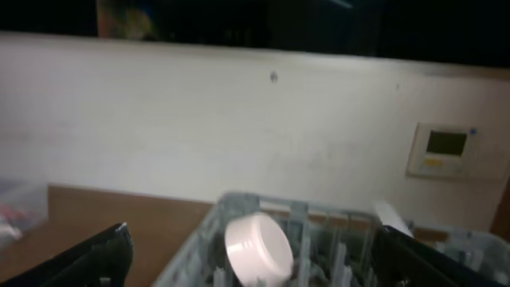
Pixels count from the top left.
the rack at (200, 247) L-R distance from jaws = Left by 0.078 metres
sideways and up-down fingertip shift to the bowl at (256, 247) = Right by 0.005 metres / down by 0.194 metres
the bowl at (256, 247) forward offset from the gripper tips along the gripper's pointing direction = 0.179 metres
